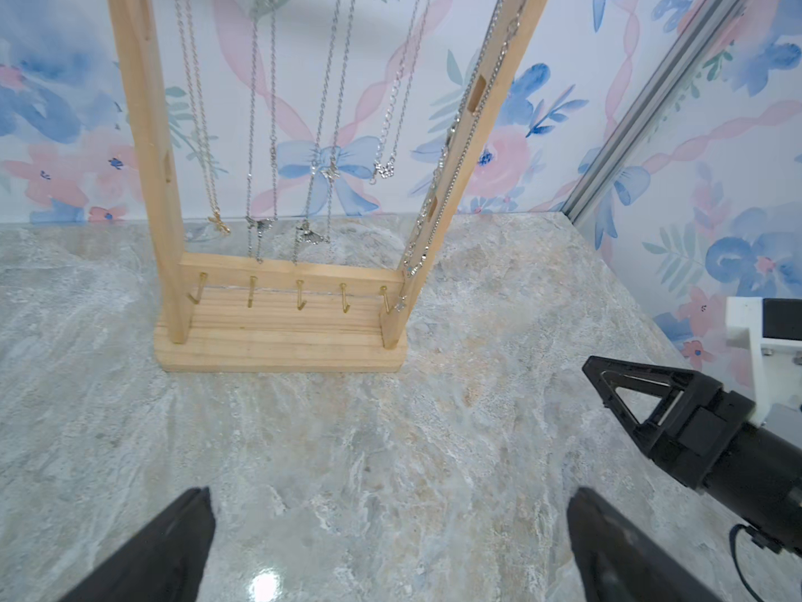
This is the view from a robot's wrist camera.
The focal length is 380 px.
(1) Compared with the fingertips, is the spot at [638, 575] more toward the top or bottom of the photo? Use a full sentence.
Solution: The spot at [638, 575] is closer to the bottom edge than the fingertips.
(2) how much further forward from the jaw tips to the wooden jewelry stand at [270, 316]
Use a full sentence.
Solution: Ignoring sideways offset, the wooden jewelry stand at [270, 316] is ahead of the fingertips along the approach axis by 28.4 centimetres.
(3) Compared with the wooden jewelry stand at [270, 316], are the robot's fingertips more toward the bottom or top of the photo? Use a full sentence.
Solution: The robot's fingertips are nearer the bottom of the photo than the wooden jewelry stand at [270, 316].
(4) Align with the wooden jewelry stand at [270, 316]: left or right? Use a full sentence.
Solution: To grasp the wooden jewelry stand at [270, 316], the jaws have to slide left.
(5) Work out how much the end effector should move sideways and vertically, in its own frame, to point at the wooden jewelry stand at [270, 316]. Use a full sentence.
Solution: Aligning the claw with the wooden jewelry stand at [270, 316] in the tool frame takes 12.9 centimetres to the left and 11.8 centimetres down.
